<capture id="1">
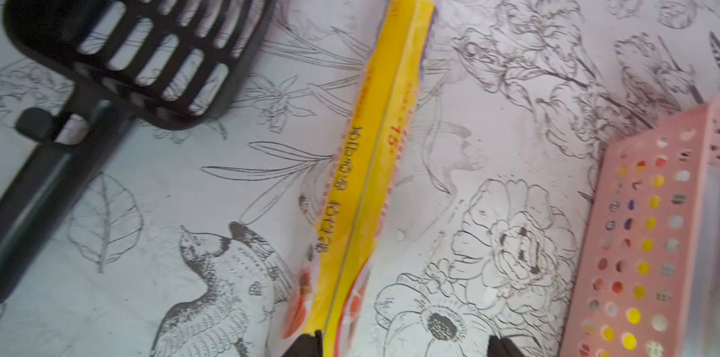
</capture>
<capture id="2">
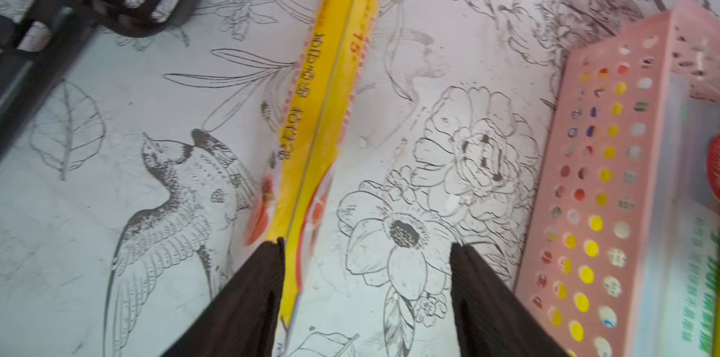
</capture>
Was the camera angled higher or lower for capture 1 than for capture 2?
higher
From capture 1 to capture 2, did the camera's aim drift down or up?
down
